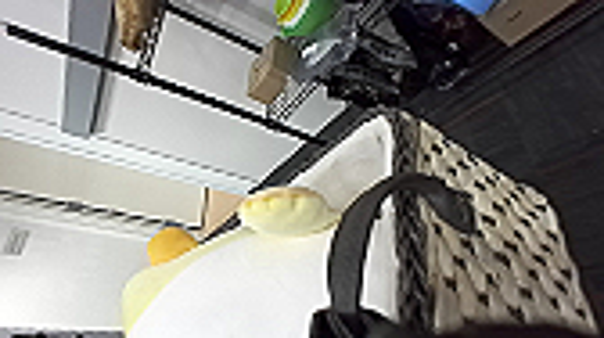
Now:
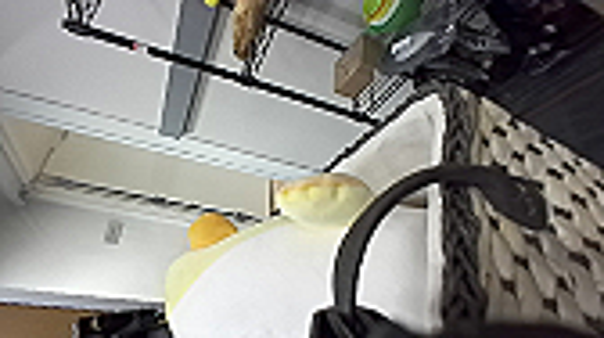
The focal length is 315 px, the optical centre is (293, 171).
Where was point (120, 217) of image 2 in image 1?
[24, 224]
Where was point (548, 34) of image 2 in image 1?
[451, 52]
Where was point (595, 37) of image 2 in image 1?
[491, 59]
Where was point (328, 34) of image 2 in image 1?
[246, 34]
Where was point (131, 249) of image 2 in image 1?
[37, 260]
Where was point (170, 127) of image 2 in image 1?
[74, 125]
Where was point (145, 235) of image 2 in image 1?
[54, 246]
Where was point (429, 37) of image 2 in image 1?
[334, 44]
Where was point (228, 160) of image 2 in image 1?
[147, 164]
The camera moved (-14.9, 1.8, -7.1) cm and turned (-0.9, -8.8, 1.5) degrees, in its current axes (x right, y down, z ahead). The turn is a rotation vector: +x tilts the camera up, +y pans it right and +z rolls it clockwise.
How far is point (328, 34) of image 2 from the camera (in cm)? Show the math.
In image 1: (246, 34)
Lens distortion: small
Corrected for the turn = (246, 34) rotated by (0.9, 8.8, -1.5) degrees = (291, 30)
Shift in x = 291 − 328 = -37 px
Pixels from centre = 291 − 293 = -2 px
Depth = (focal length × move right − pixels from centre × move ahead) / shift = (315 × (-14.9) − (-2) × (-7.1)) / (-37) = (-4693.5 − 14.2) / (-37) = -4707.7 / (-37) = 127.2 cm
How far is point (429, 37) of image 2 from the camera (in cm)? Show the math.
In image 1: (334, 44)
Lens distortion: small
Corrected for the turn = (334, 44) rotated by (0.9, 8.8, -1.5) degrees = (381, 32)
Shift in x = 381 − 429 = -48 px
Pixels from centre = 381 − 293 = 88 px
Depth = (focal length × move right − pixels from centre × move ahead) / shift = (315 × (-14.9) − 88 × (-7.1)) / (-48) = (-4693.5 − (-624.8)) / (-48) = -4068.7 / (-48) = 84.8 cm
